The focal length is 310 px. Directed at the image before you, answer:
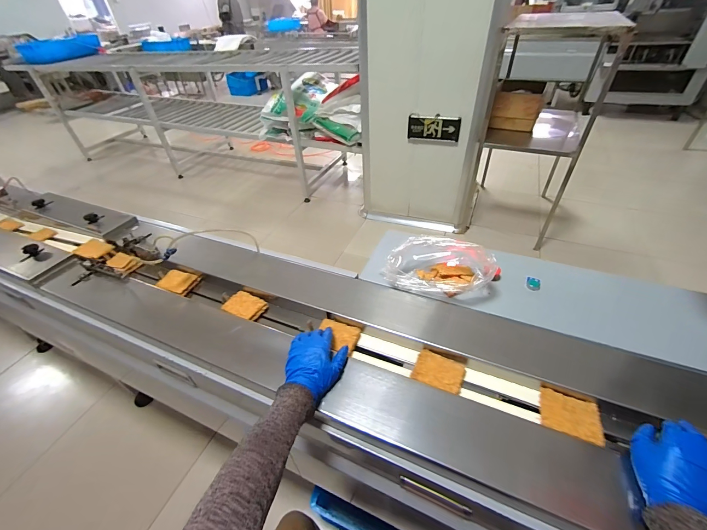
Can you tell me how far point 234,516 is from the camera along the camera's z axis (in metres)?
0.309

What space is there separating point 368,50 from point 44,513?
2.630 m

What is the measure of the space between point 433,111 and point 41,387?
2482 mm

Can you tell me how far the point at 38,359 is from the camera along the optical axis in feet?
5.143

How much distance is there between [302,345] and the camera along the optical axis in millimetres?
590

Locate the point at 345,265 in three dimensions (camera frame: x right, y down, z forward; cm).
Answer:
(-5.3, 0.5, 207.6)

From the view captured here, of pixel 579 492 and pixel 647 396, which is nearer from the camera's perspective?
pixel 647 396

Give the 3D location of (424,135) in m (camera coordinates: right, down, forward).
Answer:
(0.441, -0.800, 1.921)

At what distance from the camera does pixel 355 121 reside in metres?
2.186

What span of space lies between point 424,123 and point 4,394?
101.50 inches

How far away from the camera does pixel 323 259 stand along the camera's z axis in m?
2.710

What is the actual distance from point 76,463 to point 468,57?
2.633m

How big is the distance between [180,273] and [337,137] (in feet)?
5.536

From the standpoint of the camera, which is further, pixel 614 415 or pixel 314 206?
pixel 314 206

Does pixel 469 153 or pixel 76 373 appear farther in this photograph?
pixel 469 153

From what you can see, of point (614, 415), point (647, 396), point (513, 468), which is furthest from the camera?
point (513, 468)

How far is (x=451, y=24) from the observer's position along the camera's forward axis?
1528 mm

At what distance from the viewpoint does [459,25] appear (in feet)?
4.990

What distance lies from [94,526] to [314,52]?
306.4 cm

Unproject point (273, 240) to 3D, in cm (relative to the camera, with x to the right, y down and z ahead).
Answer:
(-62.9, -19.7, 245.4)

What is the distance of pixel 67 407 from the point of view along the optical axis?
1.450 metres

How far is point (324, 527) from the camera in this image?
1.025 metres

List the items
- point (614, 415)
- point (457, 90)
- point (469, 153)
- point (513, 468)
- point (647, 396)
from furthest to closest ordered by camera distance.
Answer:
1. point (469, 153)
2. point (457, 90)
3. point (513, 468)
4. point (647, 396)
5. point (614, 415)
